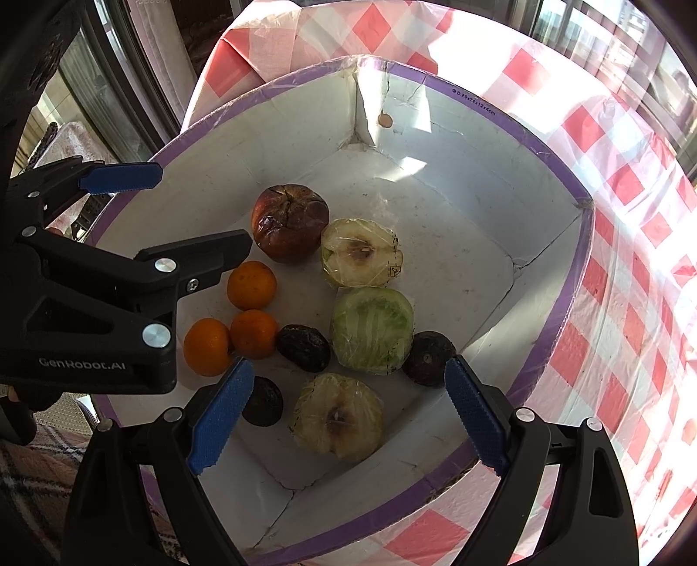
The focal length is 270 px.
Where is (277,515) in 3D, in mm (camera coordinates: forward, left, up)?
(129, 48, -152)

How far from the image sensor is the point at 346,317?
0.593ft

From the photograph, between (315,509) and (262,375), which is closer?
(315,509)

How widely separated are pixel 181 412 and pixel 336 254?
0.153 meters

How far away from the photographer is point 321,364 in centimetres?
18.5

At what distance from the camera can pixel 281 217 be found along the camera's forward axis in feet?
0.617

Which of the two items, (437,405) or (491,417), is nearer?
(491,417)

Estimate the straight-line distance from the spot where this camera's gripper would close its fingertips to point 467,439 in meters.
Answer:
0.066

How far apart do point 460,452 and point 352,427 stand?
0.291 feet

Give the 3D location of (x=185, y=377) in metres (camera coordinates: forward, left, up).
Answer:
(0.199, 0.146, -0.078)

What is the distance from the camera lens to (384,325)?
18.1 cm

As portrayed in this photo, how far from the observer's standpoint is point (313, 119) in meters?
0.222

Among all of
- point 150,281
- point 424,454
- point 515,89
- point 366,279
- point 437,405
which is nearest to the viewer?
point 150,281

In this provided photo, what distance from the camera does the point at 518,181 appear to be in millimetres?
172

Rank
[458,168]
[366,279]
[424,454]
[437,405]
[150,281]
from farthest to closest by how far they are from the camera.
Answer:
[458,168]
[366,279]
[437,405]
[424,454]
[150,281]

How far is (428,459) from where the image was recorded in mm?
101

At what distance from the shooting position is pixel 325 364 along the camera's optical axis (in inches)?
7.41

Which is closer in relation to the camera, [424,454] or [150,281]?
[150,281]

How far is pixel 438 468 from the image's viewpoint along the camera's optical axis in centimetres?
8.7

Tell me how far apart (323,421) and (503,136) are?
0.811 feet

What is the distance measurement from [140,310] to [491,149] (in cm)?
24.2

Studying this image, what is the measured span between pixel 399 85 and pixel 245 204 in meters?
0.191

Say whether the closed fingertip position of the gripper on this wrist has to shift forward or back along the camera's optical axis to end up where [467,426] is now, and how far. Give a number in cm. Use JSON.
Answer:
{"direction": "back", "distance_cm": 4.5}

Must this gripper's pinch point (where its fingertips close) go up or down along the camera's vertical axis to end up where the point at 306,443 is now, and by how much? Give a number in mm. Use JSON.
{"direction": "down", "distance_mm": 67}

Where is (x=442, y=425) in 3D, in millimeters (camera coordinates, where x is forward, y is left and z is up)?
(124, -49, -72)

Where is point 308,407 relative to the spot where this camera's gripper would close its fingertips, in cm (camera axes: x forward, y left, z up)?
(3.6, 2.9, -4.1)

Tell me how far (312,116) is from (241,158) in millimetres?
80
